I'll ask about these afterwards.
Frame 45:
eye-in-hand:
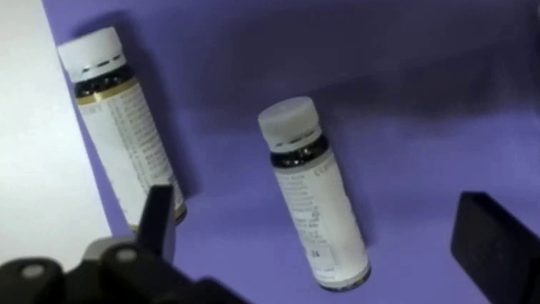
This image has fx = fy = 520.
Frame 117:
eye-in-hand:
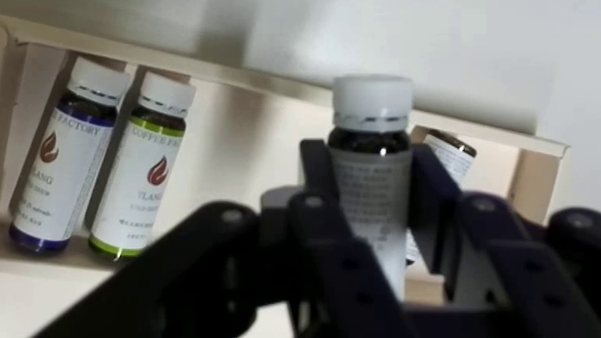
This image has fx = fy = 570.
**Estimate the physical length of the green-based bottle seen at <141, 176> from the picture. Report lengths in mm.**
Roughly 75 mm at its longest.

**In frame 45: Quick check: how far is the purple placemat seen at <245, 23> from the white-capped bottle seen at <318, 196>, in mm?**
71 mm or so.

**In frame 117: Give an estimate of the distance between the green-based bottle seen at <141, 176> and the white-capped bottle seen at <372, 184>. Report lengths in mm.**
Just about 107 mm.

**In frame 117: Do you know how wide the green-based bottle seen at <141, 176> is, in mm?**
I'd estimate 22 mm.

